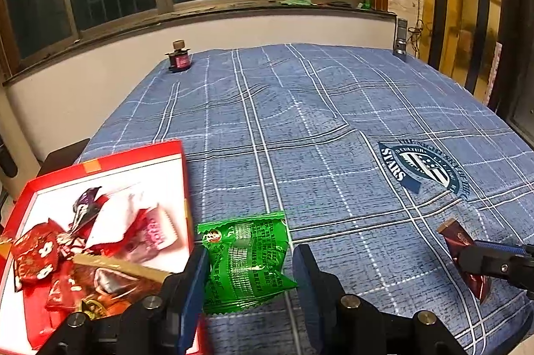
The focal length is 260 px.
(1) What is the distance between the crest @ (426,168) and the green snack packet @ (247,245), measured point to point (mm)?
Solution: 317 millimeters
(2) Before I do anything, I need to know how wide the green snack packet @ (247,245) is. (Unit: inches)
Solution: 1.3 inches
